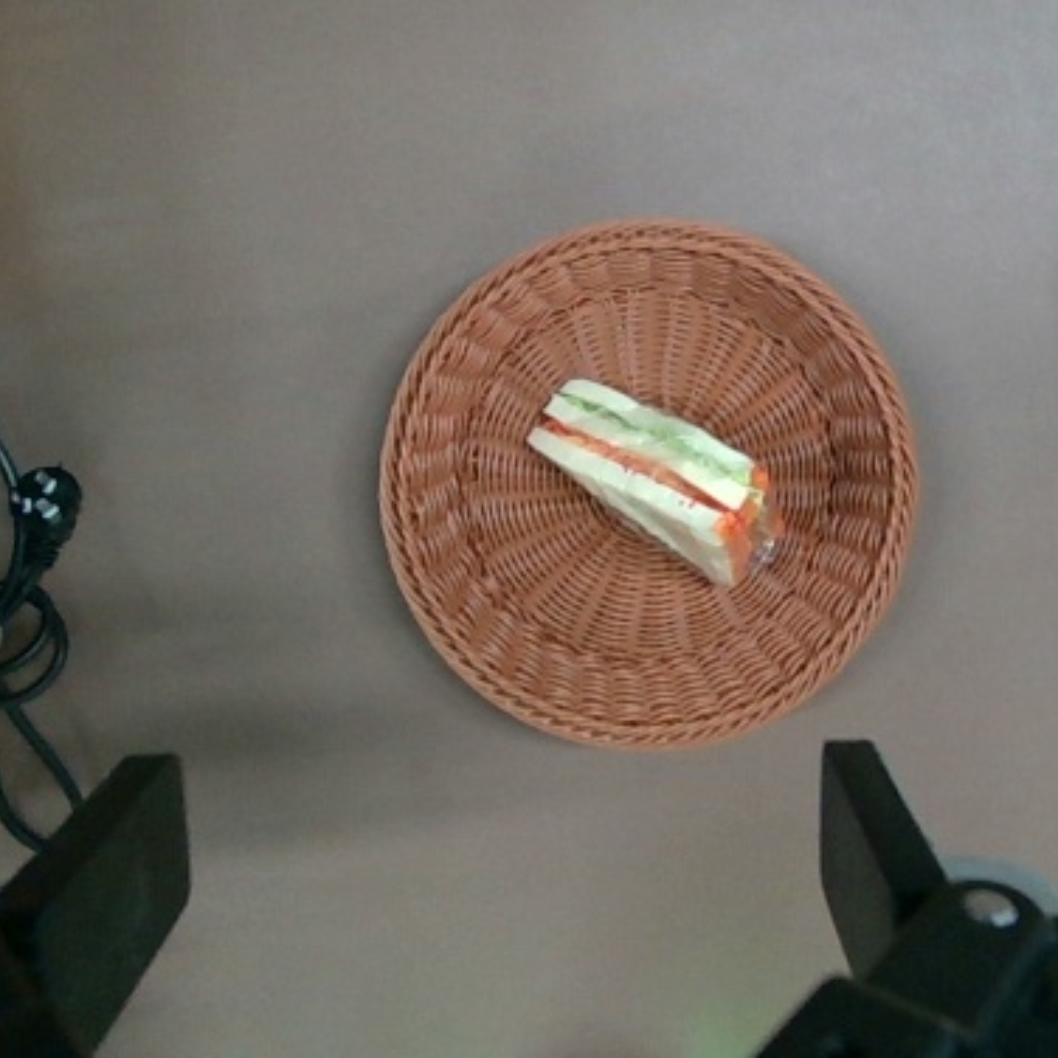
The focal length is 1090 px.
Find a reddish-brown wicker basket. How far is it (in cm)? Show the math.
Pixel: (561, 609)
Endpoints: (381, 485), (915, 485)
Apparent size = 915 - 381 = 534 px
Physical size ≈ 29.6 cm
Depth = focal length * physical size / apparent size = 1090 * 29.6 / 534 = 60.4 cm
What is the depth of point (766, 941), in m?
0.69
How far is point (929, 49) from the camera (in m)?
0.64
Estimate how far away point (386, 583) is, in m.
0.65
